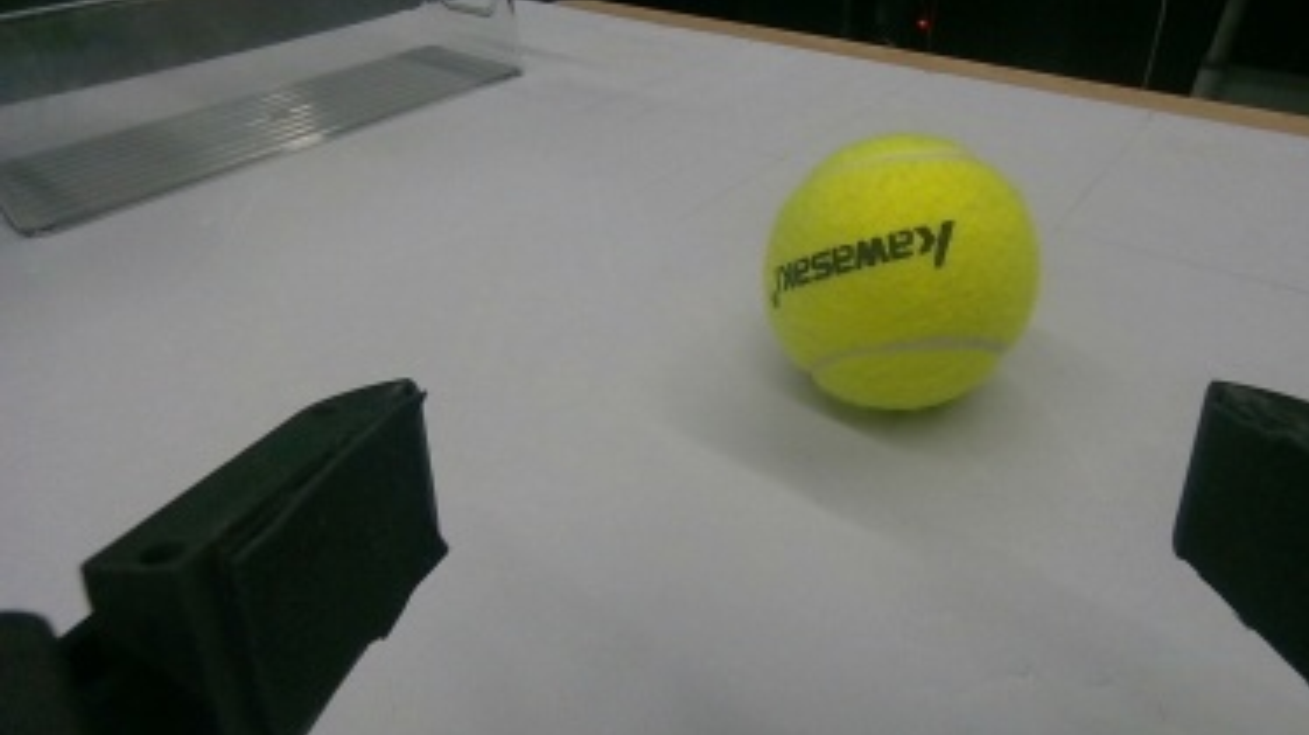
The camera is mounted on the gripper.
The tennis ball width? 0.060 m
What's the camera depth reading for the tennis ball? 0.158 m
